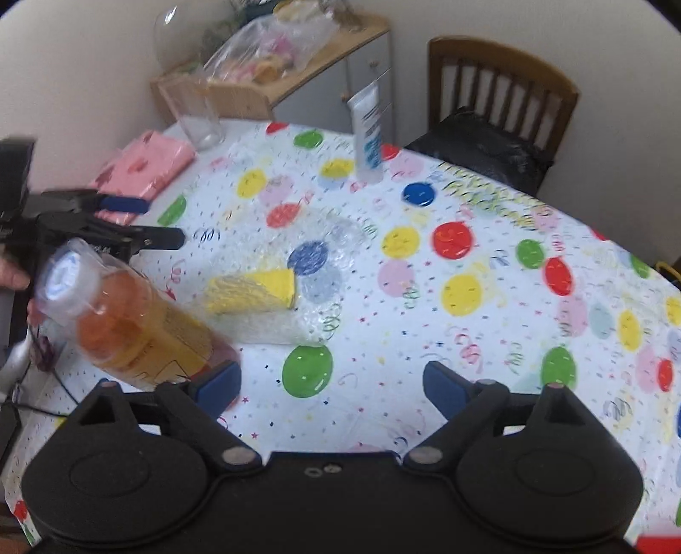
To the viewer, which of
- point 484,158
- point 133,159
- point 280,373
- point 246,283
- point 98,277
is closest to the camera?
point 98,277

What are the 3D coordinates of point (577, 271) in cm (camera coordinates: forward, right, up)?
(27.6, 27.1, 2.2)

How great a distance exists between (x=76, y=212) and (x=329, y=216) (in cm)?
26.0

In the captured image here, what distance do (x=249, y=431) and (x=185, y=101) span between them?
466 millimetres

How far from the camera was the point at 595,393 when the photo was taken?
8.41 inches

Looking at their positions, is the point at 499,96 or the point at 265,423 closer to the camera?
the point at 265,423

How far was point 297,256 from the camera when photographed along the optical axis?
1.079 feet

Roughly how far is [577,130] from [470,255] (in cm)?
82.5

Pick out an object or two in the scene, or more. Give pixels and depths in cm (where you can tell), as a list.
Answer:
- wooden chair (502, 98): 71.8 cm
- empty glass (199, 114)
- cabinet (298, 72): 52.5 cm
- white tube (368, 132): 30.2 cm
- folded yellow cloth (259, 289): 29.3 cm

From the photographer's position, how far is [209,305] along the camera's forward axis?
0.982 ft

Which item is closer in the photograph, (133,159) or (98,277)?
(98,277)

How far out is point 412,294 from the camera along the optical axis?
29.1 centimetres

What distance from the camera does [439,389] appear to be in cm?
11.5

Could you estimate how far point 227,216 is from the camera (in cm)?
37.4

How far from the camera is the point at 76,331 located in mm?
124

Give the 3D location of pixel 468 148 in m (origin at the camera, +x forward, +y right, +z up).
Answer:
(0.747, 0.367, 0.386)

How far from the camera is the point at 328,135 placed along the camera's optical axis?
0.432 meters

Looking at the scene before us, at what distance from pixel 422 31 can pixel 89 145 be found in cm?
92.6
